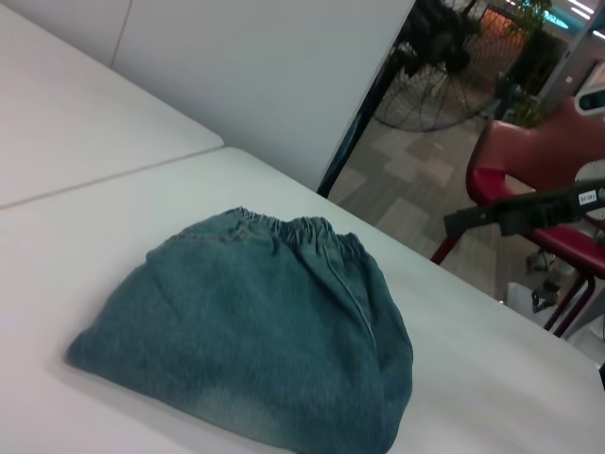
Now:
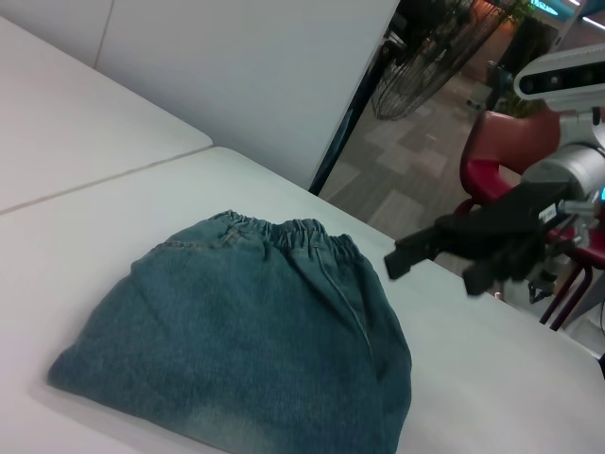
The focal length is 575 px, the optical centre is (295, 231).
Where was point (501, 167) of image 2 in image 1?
[507, 177]
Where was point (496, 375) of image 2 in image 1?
[496, 374]
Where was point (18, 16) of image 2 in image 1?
[38, 16]
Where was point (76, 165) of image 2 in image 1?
[93, 159]
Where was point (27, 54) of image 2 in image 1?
[47, 53]
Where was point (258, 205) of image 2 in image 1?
[267, 204]
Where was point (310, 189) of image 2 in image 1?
[318, 191]
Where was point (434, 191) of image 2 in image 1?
[440, 200]
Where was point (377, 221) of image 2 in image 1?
[384, 226]
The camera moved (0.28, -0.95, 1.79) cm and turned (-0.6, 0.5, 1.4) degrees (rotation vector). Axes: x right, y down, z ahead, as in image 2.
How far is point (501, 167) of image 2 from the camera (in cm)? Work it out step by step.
Same point in image 1: (507, 177)
Lens distortion: small
Corrected for the turn = (507, 177) rotated by (0.6, -0.5, -1.4) degrees = (500, 166)
Shift in x = 500 - 501 = -1 px, too small to triangulate
Estimated depth ≈ 158.9 cm
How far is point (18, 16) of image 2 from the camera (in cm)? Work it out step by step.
Same point in image 1: (38, 16)
Lens distortion: small
Corrected for the turn = (38, 16) rotated by (0.6, -0.5, -1.4) degrees = (26, 15)
Shift in x = 26 - 18 = 8 px, too small to triangulate
Estimated depth ≈ 92.0 cm
